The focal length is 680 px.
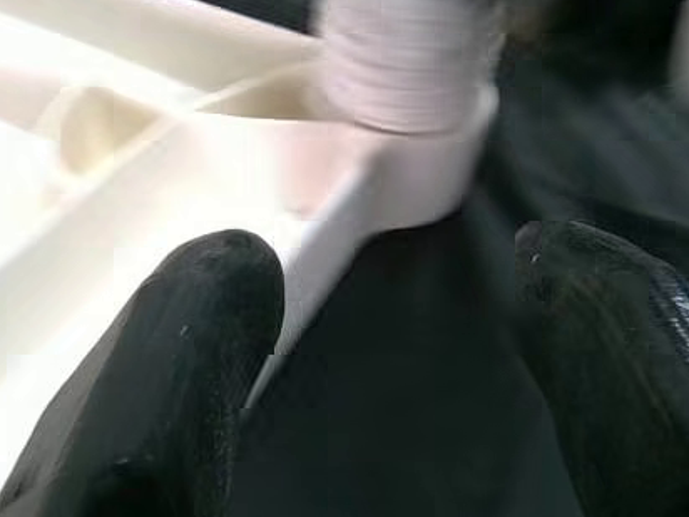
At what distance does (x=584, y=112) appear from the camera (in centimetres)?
25.7

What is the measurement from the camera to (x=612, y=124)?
0.833ft

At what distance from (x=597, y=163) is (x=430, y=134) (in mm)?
96

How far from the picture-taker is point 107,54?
20.3cm

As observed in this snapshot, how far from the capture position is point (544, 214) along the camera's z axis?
215 mm

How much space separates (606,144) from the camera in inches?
9.64

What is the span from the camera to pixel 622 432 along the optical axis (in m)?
0.07

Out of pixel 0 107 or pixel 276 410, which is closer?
pixel 276 410

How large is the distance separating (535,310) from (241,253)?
0.04m

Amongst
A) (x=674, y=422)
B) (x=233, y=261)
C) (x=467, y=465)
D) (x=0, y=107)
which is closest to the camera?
(x=674, y=422)

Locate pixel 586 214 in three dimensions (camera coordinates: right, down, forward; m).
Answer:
(0.078, -0.014, 0.219)

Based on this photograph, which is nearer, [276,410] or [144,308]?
[144,308]

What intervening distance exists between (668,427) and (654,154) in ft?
0.68

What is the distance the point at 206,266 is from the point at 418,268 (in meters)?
0.12

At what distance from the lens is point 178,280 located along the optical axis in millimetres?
78

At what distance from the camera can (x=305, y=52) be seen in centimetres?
18.9

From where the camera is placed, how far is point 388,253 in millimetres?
192

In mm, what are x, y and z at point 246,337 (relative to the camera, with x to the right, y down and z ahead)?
(-12, 9, 82)

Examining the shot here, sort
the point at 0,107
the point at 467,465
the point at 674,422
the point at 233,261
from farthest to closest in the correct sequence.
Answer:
1. the point at 0,107
2. the point at 467,465
3. the point at 233,261
4. the point at 674,422

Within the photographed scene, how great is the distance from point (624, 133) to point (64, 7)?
19.9 centimetres

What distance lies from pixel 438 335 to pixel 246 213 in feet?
0.20

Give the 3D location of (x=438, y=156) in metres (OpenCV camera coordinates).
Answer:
(0.025, -0.027, 0.176)
